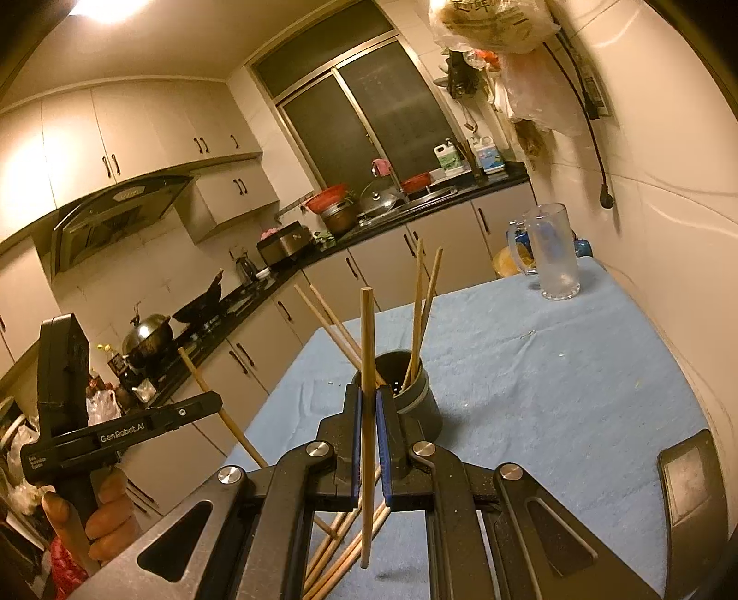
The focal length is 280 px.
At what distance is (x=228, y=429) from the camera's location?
1.02 meters

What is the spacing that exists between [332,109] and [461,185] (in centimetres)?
113.8

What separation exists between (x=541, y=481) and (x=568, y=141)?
803 mm

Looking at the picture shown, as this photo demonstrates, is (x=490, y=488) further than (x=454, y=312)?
No

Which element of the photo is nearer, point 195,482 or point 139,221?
point 195,482

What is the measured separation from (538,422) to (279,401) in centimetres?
46.2

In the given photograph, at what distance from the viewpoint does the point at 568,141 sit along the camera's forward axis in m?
0.50

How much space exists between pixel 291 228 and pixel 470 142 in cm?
127.2

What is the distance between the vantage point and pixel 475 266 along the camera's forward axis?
142.9 cm

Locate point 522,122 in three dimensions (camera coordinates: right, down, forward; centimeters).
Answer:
(53.5, -66.2, 67.0)

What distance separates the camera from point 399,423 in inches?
3.75

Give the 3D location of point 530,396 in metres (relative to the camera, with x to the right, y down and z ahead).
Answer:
(0.199, 0.093, 0.289)

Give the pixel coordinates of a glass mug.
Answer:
(551,251)

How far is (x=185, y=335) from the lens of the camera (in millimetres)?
1346

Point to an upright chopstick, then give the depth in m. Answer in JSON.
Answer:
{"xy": [366, 333], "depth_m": 0.121}

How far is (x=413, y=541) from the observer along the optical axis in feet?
0.68

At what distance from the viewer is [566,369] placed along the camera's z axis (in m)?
0.29

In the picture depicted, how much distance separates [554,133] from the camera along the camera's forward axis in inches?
22.03
